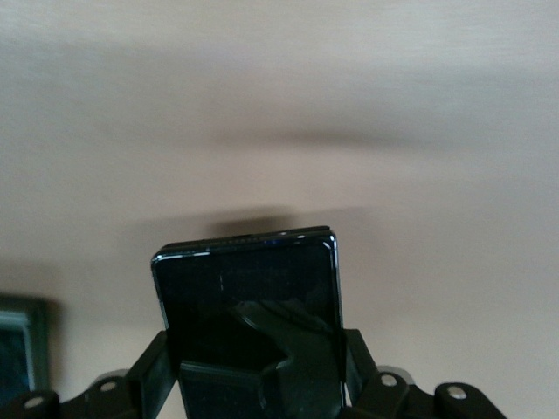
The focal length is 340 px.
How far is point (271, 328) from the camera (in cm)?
13.5
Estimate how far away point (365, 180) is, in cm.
15.6
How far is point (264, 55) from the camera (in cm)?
13.1
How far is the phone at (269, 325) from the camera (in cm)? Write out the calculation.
Actual size ≈ 7.0 cm
Opposite edges: (168, 333), (340, 321)
Apparent size = √((340 − 168)² + (333 − 321)²) = 172 px
Depth = focal length × actual size ÷ apparent size = 340 × 7.0 ÷ 172 = 13.8 cm
